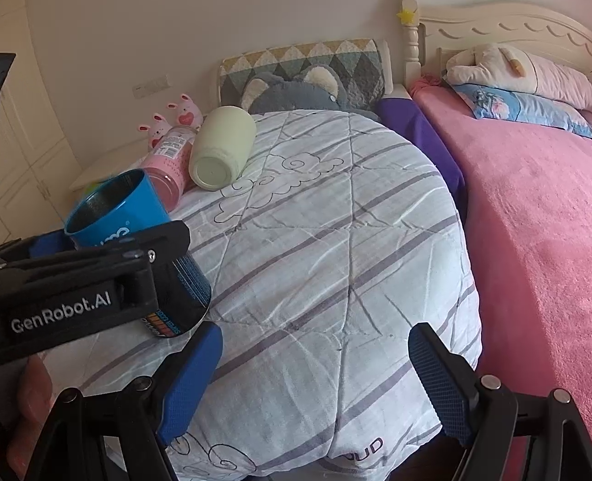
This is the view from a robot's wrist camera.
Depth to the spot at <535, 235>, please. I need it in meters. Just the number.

0.370

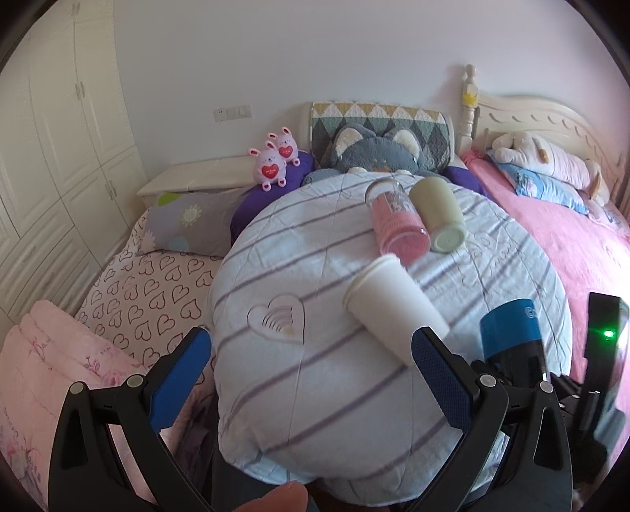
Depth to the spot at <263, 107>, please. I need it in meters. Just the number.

1.171

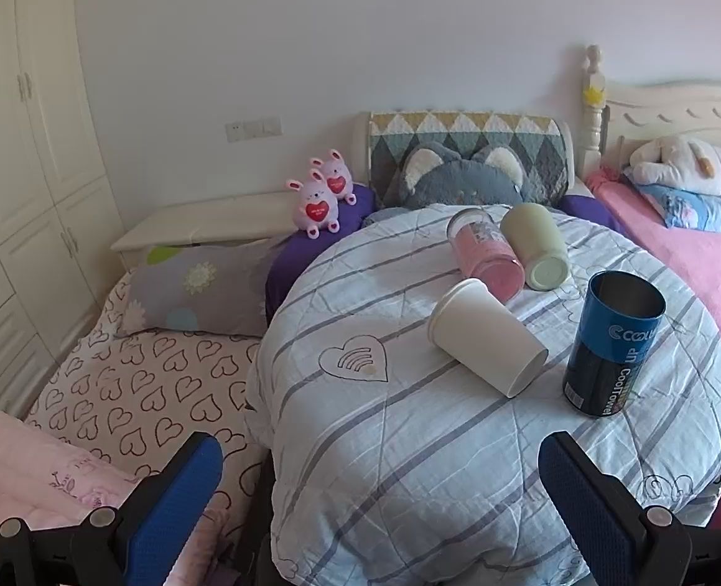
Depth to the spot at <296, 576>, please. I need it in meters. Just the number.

0.305

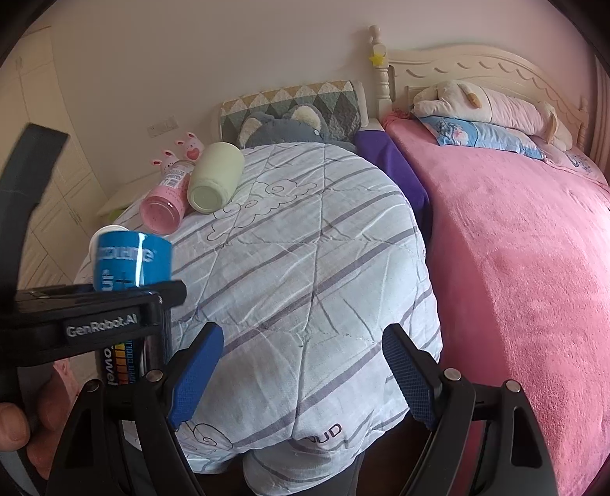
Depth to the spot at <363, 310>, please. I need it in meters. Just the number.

0.177

